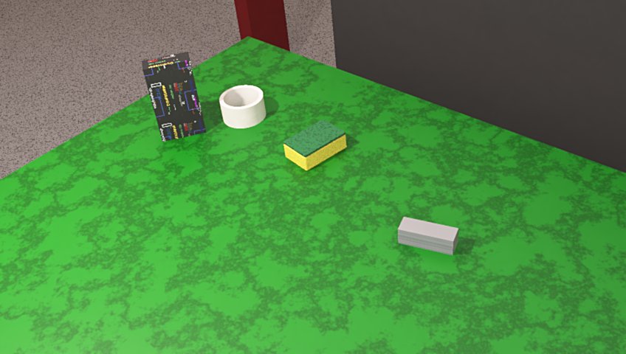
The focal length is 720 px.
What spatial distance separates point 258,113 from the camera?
1506 millimetres

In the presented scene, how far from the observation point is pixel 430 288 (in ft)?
3.665

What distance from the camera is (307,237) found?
4.046ft

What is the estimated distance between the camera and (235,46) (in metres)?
1.794

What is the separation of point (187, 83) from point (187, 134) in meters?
0.120

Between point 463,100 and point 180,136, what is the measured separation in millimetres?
791

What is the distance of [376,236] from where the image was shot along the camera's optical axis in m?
1.219

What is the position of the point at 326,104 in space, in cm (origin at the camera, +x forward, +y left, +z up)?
(155.0, -2.9, 15.6)

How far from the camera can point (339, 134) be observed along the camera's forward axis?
4.571 feet

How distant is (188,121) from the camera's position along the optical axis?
4.863 ft

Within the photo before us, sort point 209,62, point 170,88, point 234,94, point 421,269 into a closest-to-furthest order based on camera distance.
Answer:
point 421,269, point 170,88, point 234,94, point 209,62

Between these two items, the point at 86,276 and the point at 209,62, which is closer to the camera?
the point at 86,276

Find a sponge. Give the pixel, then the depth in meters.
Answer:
(314, 144), 1.376 meters

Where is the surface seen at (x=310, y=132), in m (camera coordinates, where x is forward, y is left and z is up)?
(1.408, 0.005, 0.087)

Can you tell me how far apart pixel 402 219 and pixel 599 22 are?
689mm

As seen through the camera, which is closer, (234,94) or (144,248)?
(144,248)

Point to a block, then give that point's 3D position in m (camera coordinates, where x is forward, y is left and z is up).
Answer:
(428, 235), at (1.164, -0.186, -0.095)

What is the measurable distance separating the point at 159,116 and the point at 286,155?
0.277 meters

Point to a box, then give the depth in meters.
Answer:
(173,96), 1.440 meters

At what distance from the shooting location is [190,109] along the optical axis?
4.813 ft
